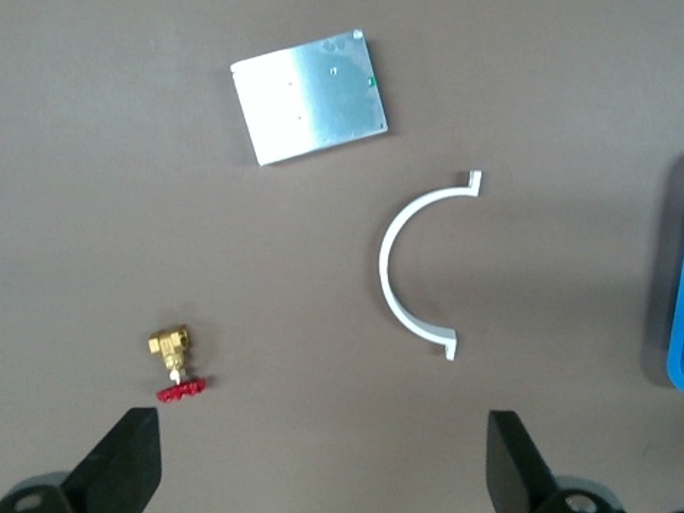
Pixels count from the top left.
ok so point (199, 75) and point (7, 499), which one is further away from the camera in this shot
Answer in a sentence. Answer: Point (199, 75) is further away.
Not the pixel distance, the real one: how far is point (199, 75) from point (35, 473)? Tell me briefly. Answer: About 19.0 inches.
What's the depth to point (23, 217)? Answer in a sentence. Answer: I'd estimate 23.3 inches.
i need the depth for point (35, 473)
Tell me briefly. Answer: Close to 25.6 inches.
How far is point (301, 499) from me, looking through this camera? Answer in a sentence. Answer: Its depth is about 25.7 inches.
Now find how far point (301, 499) is from point (22, 177). Tell me briefly. Answer: Looks like 18.4 inches.
